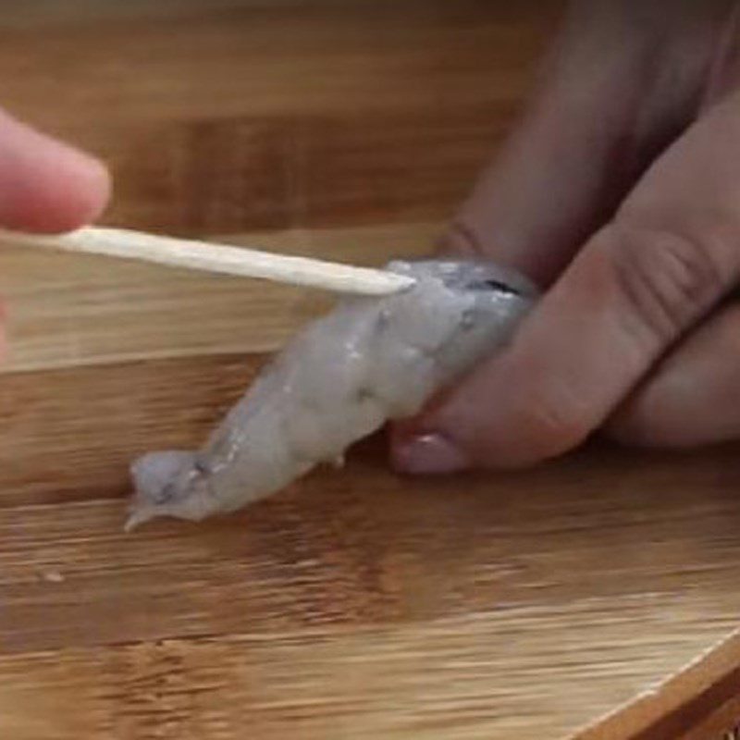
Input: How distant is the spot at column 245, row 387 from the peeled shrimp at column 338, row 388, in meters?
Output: Around 0.03 meters.
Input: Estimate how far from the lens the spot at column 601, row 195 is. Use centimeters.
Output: About 52 centimeters from the camera.
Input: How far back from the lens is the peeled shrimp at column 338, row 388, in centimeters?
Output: Close to 48 centimeters.
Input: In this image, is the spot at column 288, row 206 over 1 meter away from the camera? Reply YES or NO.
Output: NO
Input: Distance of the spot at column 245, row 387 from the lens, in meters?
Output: Estimated at 0.51 meters.
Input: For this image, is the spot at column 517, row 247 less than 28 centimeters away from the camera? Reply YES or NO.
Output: NO
